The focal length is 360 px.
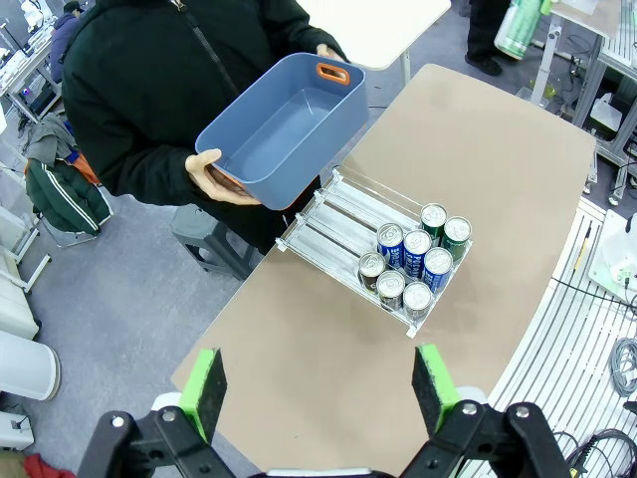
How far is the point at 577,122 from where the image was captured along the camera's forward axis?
1551 millimetres

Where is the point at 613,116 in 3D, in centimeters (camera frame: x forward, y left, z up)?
(145.6, -168.5, 71.7)

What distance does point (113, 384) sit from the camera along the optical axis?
5.634ft

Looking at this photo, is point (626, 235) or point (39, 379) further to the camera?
point (39, 379)

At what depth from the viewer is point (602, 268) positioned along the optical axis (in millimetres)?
760

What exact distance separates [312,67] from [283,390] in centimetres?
66.7

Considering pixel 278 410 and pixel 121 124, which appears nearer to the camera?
pixel 121 124

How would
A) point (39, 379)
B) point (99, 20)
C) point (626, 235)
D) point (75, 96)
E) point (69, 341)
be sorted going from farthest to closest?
point (69, 341), point (39, 379), point (626, 235), point (75, 96), point (99, 20)

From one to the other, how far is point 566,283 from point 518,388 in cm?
31.0

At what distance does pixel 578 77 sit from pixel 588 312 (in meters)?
2.221

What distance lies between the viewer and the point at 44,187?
5.392 ft

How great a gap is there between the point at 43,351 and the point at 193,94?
2.155 m

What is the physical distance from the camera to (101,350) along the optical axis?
1.831 meters

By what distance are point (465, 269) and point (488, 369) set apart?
0.225m

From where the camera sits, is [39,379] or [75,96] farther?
[39,379]

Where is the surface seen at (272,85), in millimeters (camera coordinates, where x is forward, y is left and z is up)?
(650, 93, 305)

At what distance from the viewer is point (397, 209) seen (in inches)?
32.86

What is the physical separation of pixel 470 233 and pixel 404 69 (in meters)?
1.024

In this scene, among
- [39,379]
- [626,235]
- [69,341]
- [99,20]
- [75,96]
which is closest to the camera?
[99,20]

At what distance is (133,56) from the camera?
52.2cm

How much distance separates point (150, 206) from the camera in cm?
221.1

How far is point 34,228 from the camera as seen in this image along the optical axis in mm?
2420

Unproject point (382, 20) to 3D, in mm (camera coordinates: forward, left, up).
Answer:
(1190, -243, 855)
